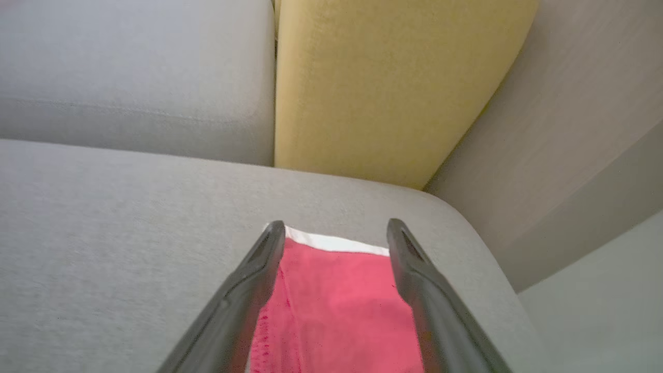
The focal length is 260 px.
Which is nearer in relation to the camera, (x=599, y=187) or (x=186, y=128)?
(x=599, y=187)

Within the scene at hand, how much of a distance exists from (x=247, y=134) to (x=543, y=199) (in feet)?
1.532

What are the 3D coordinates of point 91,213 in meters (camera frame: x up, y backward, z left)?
(-0.005, -0.214, 0.208)

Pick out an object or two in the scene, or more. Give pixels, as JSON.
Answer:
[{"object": "red cloth", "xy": [336, 311]}]

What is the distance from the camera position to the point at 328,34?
301 mm

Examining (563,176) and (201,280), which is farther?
(563,176)

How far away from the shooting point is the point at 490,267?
0.321 m

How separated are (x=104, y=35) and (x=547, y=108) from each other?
2.445 feet

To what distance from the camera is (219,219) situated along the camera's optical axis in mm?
245

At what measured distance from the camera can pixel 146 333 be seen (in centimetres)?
16.5

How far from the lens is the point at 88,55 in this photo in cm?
39.9

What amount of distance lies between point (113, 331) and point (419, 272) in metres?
0.198

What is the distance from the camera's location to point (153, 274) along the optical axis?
0.628ft

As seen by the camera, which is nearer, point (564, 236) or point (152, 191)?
point (152, 191)

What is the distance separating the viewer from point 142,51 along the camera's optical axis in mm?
445

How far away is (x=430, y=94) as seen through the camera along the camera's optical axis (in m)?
0.347

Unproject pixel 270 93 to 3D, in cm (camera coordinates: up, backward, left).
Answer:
(23.6, -52.6, 12.8)

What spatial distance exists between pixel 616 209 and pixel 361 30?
0.402 meters
